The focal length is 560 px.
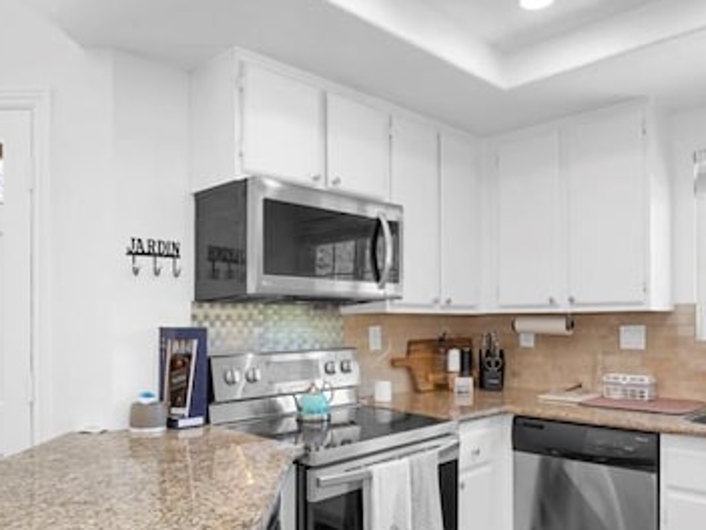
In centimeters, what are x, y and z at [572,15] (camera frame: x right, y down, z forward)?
(87, -97, 234)

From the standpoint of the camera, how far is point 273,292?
6.62 feet

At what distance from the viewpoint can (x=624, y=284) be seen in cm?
266

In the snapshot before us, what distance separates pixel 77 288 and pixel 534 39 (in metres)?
2.12

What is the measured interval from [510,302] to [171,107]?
1.91m

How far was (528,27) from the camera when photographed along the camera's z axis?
243cm

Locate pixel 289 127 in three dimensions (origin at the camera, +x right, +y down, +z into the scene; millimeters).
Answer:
(-249, -529, 2288)

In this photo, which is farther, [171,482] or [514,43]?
[514,43]

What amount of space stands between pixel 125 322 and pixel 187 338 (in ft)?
0.77

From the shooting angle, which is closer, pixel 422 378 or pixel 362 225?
pixel 362 225

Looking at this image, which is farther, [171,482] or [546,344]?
[546,344]

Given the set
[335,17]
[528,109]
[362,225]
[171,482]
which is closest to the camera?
[171,482]

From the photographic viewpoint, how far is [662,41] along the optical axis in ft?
7.09

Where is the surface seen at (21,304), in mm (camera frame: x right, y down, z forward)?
(-1262, 157, 2134)

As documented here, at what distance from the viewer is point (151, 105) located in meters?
2.23

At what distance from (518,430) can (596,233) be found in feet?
3.41

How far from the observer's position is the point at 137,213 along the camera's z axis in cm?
214

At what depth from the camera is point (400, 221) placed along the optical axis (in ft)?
8.26

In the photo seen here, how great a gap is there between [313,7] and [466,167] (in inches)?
58.4

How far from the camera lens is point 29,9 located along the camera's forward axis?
7.40 feet

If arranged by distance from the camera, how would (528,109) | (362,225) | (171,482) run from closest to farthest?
(171,482) < (362,225) < (528,109)

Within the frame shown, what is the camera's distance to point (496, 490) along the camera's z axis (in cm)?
247

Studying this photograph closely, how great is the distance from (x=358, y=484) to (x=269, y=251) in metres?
0.87
